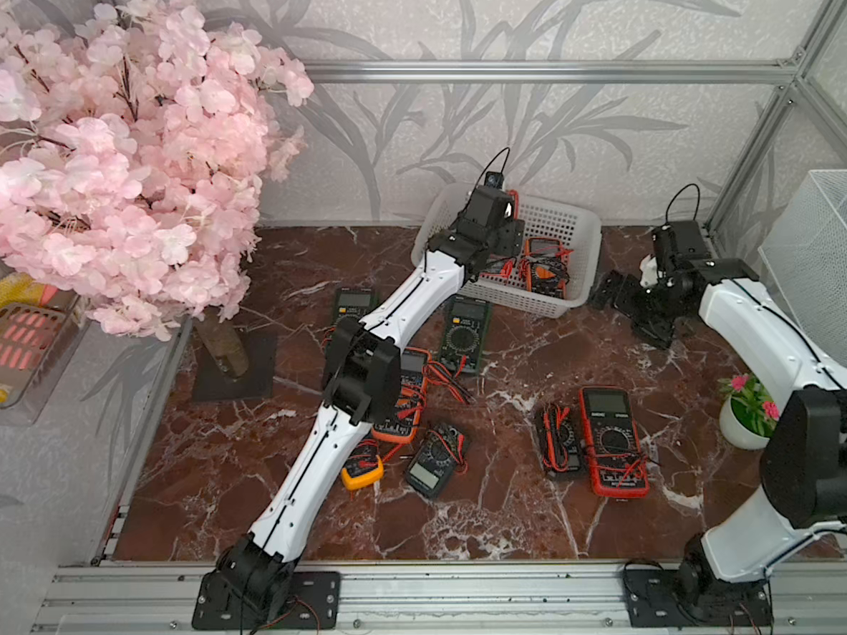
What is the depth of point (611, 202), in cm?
123.6
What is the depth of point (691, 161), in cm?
115.2
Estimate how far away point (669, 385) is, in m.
0.97
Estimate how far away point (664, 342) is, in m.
0.83
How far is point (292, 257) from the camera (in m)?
1.18
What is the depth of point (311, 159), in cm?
112.9
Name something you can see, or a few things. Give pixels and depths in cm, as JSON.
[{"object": "orange black multimeter", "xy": [544, 268], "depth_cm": 107.8}, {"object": "tree trunk base plate", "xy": [256, 382], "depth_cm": 96.5}]
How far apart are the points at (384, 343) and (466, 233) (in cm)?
25.6
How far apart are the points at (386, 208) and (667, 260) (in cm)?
69.0
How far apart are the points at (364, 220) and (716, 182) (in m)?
0.81
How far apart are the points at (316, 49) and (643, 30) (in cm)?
58.3
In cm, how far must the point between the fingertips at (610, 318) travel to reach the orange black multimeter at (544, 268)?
20.8
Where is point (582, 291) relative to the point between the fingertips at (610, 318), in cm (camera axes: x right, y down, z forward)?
-2.6, -4.4, 8.2
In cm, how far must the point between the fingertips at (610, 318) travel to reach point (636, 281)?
10.8
